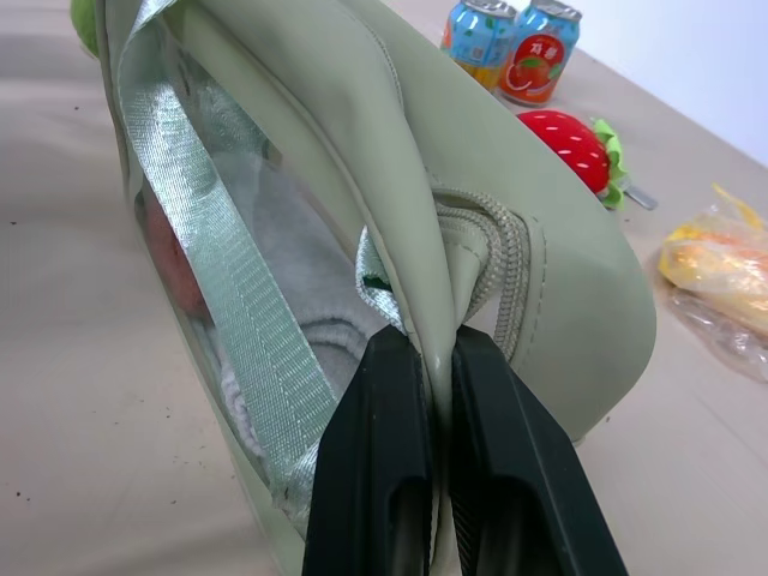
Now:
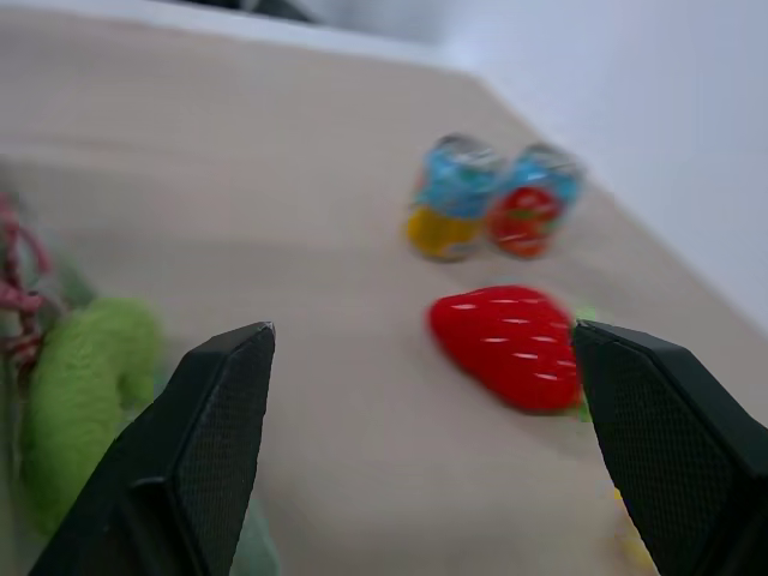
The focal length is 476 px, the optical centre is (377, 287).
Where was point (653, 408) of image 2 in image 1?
on the gripper
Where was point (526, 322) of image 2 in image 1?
[558, 128]
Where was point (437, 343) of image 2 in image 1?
hidden
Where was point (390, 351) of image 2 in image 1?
hidden
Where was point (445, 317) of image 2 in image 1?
hidden
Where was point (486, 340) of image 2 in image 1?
hidden
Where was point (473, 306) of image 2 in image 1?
hidden
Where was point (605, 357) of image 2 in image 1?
on the gripper
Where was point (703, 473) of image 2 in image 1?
on the gripper
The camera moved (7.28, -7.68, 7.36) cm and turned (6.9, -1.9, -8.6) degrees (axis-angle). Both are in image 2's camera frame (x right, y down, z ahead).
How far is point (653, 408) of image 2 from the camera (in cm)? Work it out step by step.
In image 1: it moves with the camera, so can't triangulate
Estimated depth ~ 7.4 cm
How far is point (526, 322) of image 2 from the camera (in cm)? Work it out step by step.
In image 1: (558, 128)
Lens distortion: small
With the camera's turn undone = (558, 128) rotated by (-6.9, 1.9, 8.6) degrees = (588, 217)
Shift in y = 217 - 322 = -105 px
Pixels from centre = 217 - 287 = -70 px
Depth = (focal length * move down - pixels from centre * move ahead) / shift = (476 * (-7.68) - (-70) * 7.36) / (-105) = (-3655.68 - (-515.2)) / (-105) = -3140.48 / (-105) = 29.9 cm
